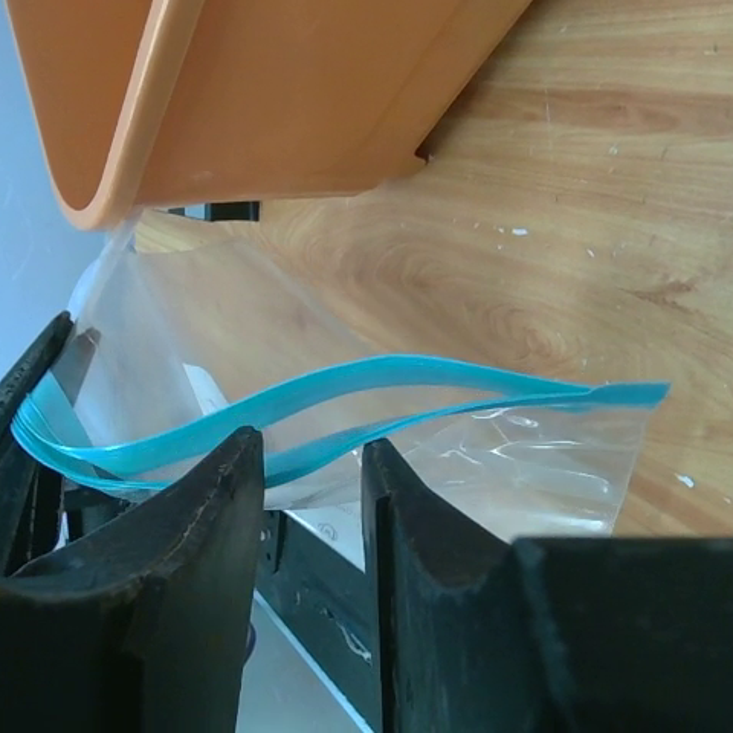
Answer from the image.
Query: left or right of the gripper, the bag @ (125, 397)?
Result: left
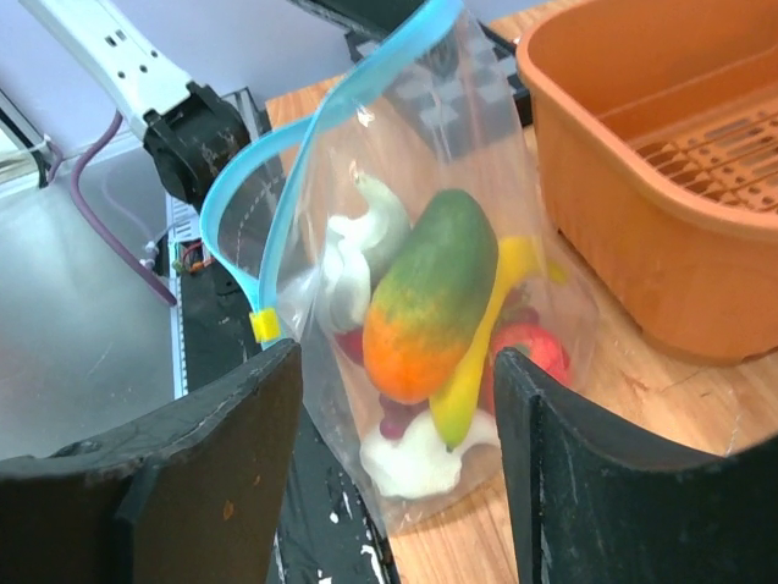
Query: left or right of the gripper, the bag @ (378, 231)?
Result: left
